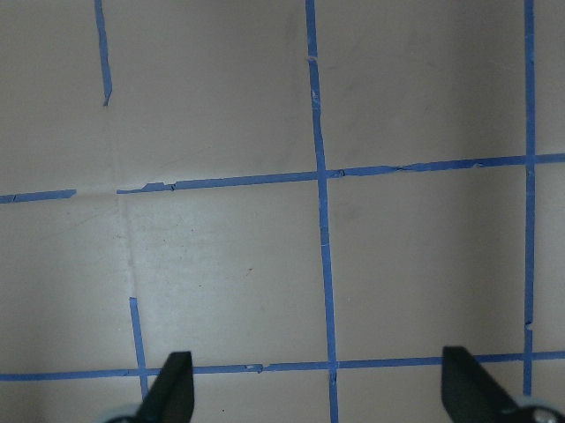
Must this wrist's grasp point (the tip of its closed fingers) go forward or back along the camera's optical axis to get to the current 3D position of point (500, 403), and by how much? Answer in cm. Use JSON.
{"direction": "back", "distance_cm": 5.0}

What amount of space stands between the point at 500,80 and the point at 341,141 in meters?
0.19

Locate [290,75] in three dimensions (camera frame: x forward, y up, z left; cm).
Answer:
(47.1, 15.7, -0.8)

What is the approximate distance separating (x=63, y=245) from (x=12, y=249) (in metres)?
0.07

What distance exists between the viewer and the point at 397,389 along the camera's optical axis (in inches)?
20.38

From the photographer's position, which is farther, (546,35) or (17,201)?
(17,201)

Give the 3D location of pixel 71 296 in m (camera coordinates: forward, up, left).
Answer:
(0.528, -0.110, 0.274)

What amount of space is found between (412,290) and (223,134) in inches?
11.61

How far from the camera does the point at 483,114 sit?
1.522 feet

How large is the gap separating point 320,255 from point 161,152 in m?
0.23

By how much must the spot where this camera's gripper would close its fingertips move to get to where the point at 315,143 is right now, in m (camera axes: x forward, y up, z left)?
(0.320, 0.138, -0.025)

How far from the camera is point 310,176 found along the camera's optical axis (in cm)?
48.7

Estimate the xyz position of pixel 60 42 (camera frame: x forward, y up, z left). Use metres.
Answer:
(0.482, 0.200, 0.264)

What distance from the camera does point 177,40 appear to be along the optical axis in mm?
474

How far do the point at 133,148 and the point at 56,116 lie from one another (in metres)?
0.10

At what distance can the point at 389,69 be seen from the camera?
18.24 inches

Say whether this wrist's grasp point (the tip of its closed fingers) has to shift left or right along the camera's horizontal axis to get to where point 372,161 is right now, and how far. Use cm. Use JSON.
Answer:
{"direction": "right", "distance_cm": 9.2}

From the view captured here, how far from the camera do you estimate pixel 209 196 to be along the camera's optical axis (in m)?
0.50

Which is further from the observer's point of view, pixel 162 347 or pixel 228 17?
pixel 162 347

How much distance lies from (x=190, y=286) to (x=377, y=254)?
0.23 metres

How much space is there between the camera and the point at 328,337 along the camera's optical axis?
0.51 m

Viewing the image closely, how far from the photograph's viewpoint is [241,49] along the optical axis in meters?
0.47

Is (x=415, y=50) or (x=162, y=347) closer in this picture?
(x=415, y=50)

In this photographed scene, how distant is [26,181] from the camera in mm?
509

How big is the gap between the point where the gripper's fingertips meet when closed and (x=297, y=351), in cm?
37.8
